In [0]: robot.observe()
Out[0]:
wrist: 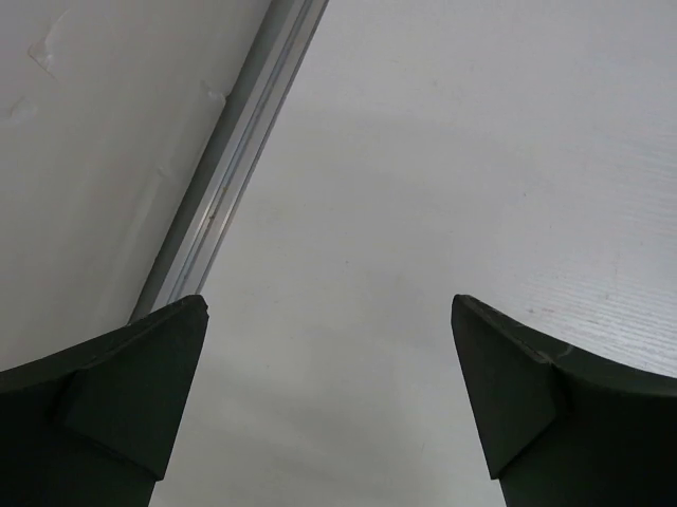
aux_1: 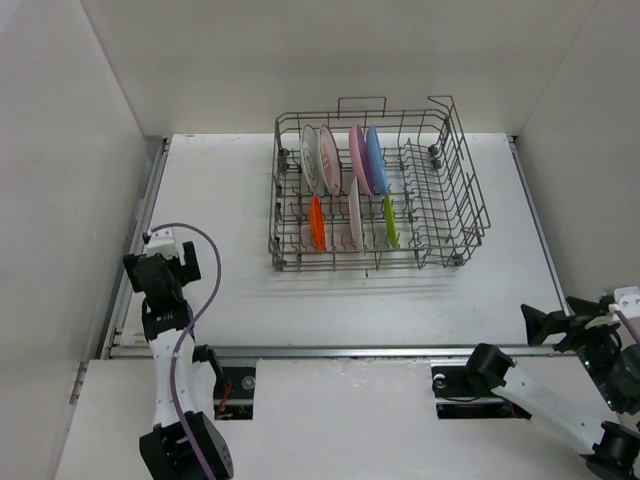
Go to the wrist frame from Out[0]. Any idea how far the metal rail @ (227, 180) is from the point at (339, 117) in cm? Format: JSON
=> {"value_cm": 9.5}
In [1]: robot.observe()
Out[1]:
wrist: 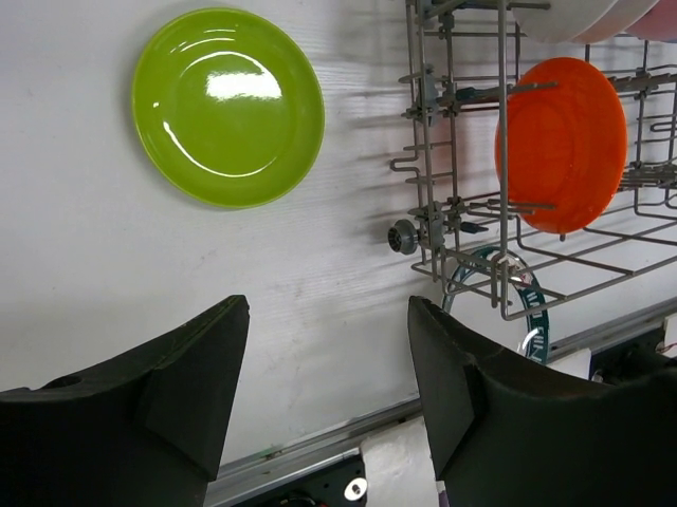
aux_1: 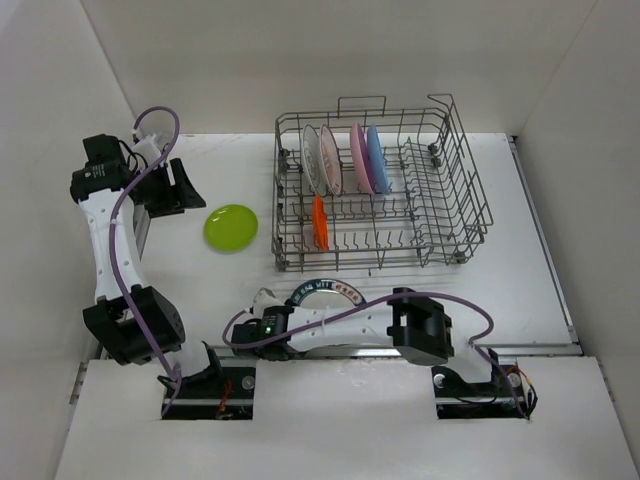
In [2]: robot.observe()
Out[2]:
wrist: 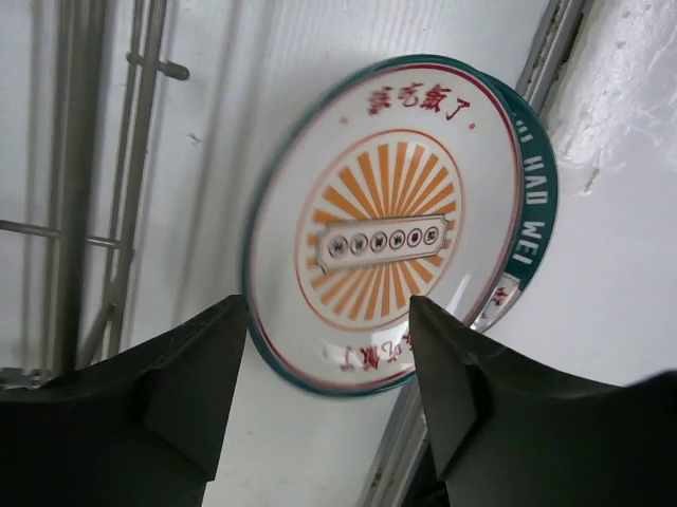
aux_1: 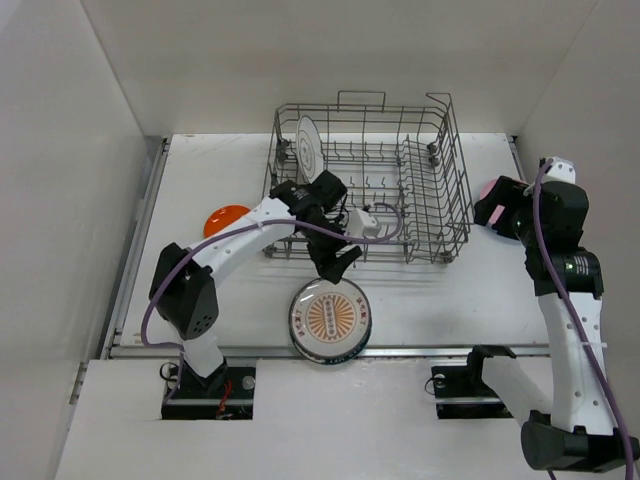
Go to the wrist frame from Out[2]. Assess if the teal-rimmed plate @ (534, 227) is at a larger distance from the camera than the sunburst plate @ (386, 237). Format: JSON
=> {"value": true}
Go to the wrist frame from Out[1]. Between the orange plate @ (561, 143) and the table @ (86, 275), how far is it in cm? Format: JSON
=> {"value_cm": 39.0}
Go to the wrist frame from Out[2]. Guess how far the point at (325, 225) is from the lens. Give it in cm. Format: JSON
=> {"value_cm": 21.6}
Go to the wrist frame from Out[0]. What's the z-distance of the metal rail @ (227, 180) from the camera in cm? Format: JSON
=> {"value_cm": 31.2}
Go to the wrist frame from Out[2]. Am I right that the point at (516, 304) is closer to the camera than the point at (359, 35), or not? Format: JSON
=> {"value": false}
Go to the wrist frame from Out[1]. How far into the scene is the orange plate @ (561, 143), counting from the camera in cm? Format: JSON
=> {"value_cm": 33.1}
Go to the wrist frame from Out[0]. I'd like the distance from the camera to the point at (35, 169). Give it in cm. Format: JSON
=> {"value_cm": 23.5}
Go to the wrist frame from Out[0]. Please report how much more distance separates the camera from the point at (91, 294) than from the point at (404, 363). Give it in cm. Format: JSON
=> {"value_cm": 6.3}
